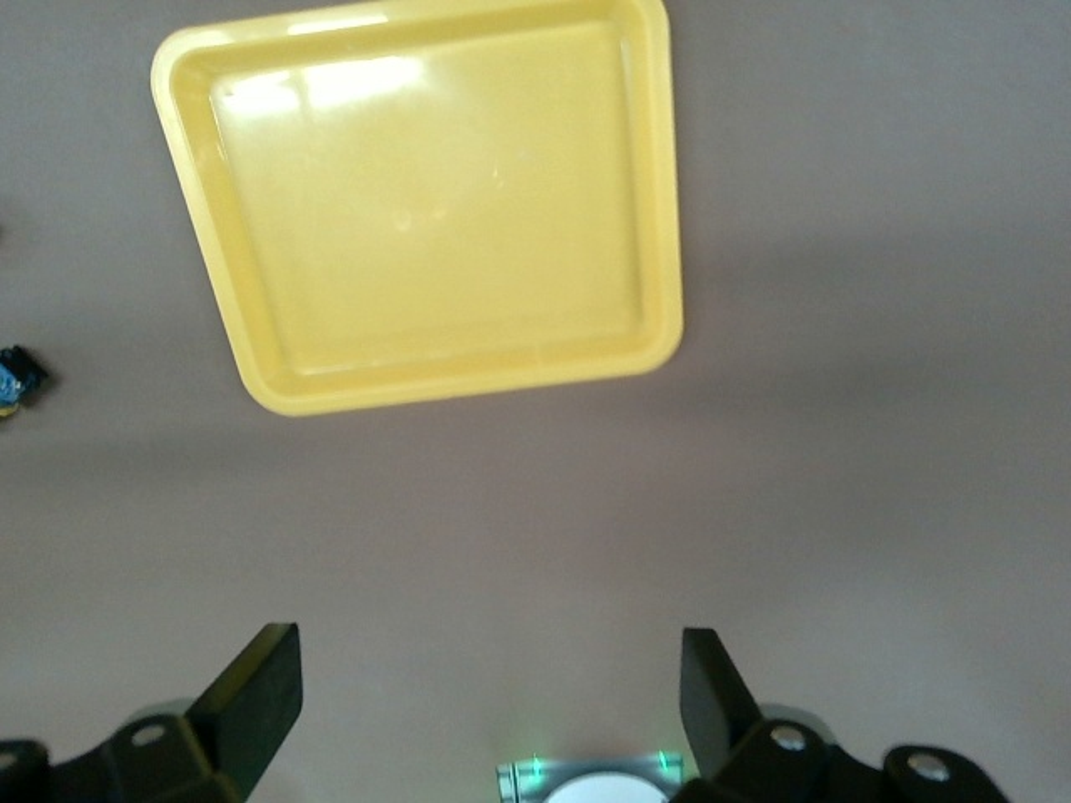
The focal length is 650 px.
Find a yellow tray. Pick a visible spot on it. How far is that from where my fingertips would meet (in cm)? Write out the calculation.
Where the fingertips would meet: pixel (497, 639), depth ≈ 16.4 cm
Yellow tray: pixel (435, 199), depth ≈ 46.8 cm
Forward = object depth - fingertip depth = 46.8 - 16.4 = 30.4 cm
Right of the fingertips ≈ -6.4 cm
Down from the fingertips ≈ -20.8 cm
Total distance = √(forward² + right² + down²) = √(30.4² + (-6.4)² + (-20.8)²) = 37.4 cm
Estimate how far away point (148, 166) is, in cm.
45.7
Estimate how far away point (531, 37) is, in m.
0.43
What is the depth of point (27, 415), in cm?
52.5
